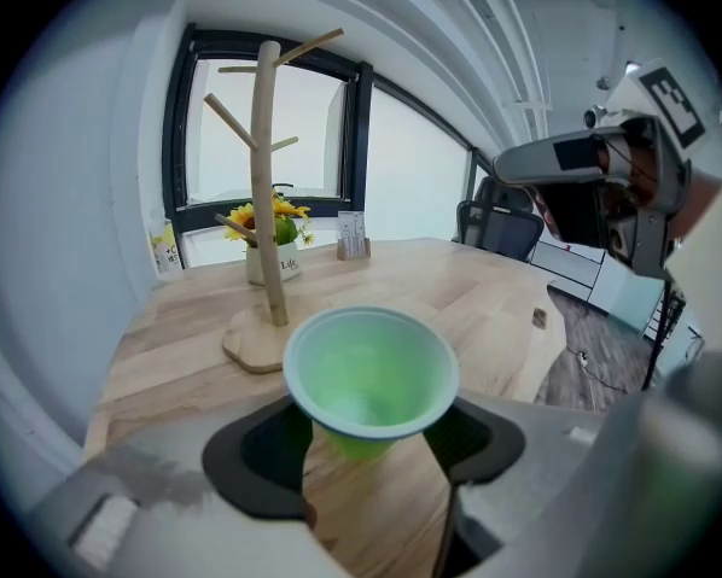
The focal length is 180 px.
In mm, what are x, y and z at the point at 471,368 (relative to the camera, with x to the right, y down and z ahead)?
(125, 90, 178)

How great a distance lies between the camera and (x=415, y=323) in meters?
0.106

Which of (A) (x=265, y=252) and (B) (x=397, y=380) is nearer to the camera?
(B) (x=397, y=380)

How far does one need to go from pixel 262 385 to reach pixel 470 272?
0.567 meters

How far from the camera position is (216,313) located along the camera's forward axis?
25.2 centimetres

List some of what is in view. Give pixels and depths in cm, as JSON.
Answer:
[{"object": "cup", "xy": [372, 373], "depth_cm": 11.4}]

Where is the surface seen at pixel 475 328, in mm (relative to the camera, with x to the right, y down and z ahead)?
(173, 60, 246)

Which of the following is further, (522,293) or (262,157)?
(522,293)

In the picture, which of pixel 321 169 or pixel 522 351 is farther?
pixel 321 169

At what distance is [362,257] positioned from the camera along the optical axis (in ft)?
1.852

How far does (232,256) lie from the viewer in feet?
2.455

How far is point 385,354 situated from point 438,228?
1.891 m

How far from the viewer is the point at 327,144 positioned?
2.723ft

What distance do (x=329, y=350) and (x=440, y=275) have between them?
420mm

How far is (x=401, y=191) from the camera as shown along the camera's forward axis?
121.6cm

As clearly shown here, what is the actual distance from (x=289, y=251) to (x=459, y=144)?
2.116m

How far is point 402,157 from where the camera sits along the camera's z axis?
1.109m

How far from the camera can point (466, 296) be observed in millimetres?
349
